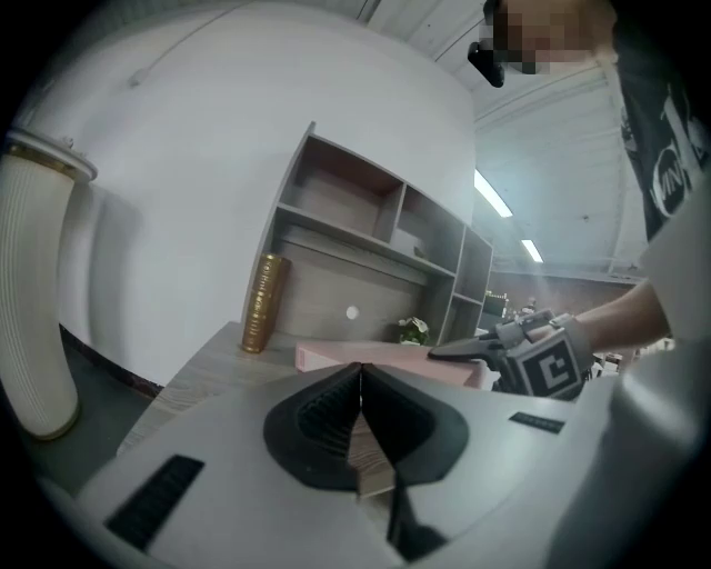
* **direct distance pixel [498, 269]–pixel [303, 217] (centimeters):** 537
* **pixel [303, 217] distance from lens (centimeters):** 37
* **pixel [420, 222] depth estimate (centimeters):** 64
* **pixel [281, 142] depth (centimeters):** 42
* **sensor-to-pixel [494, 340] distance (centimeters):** 16
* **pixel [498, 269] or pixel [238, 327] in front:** pixel [238, 327]
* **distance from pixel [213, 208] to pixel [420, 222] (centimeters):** 73
